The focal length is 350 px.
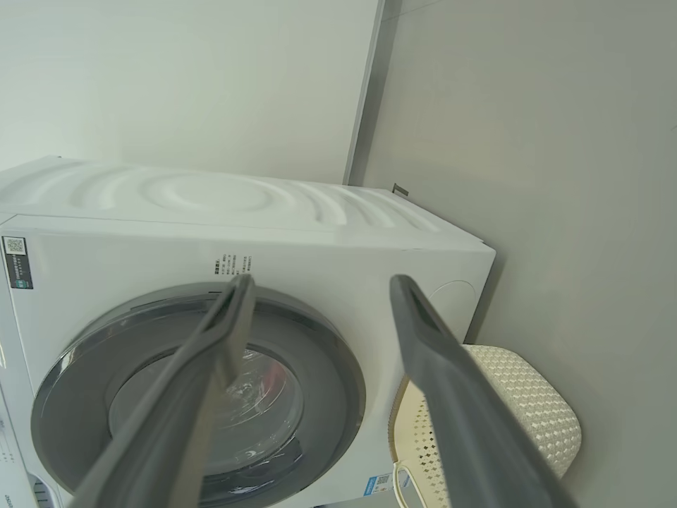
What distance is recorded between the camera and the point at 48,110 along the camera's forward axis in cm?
71.7

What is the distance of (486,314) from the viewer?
23.75 inches

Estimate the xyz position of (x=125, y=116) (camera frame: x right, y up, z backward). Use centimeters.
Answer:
(-51.1, 33.0, -78.0)

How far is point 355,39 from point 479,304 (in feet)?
2.420

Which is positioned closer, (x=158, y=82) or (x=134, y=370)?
(x=134, y=370)

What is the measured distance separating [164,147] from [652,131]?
91.3 centimetres

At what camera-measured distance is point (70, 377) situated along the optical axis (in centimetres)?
36.9

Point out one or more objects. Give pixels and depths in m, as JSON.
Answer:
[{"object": "machine", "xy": [296, 248], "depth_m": 0.433}]

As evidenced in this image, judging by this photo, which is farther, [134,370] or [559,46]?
[559,46]

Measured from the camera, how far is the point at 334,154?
1.019 m

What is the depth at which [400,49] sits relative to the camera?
3.069 ft

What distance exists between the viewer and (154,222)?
401 mm

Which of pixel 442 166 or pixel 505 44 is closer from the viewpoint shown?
pixel 505 44

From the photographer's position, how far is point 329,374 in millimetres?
490

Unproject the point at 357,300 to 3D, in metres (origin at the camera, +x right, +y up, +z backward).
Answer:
(0.025, -0.065, -0.494)

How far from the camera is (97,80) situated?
0.731 metres

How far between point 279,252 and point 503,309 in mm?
375

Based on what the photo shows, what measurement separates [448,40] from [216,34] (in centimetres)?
52.4
